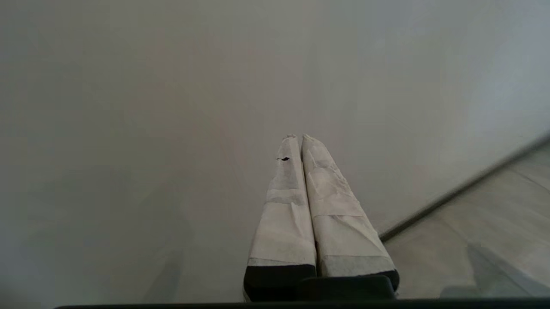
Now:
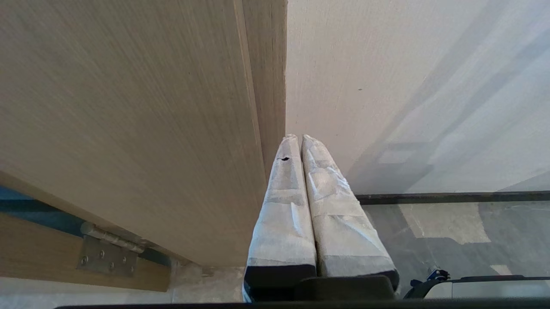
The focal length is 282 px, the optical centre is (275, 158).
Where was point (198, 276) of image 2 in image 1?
out of view
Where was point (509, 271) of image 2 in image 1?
out of view
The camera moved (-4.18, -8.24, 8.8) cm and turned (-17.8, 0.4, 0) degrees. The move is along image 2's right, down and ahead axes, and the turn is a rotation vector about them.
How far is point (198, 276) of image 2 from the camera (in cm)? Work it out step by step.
Match in image 1: out of view, so can't triangulate
Estimated depth ≈ 65.6 cm
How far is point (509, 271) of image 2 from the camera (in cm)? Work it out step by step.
Match in image 1: out of view, so can't triangulate
Estimated depth ≈ 65.2 cm
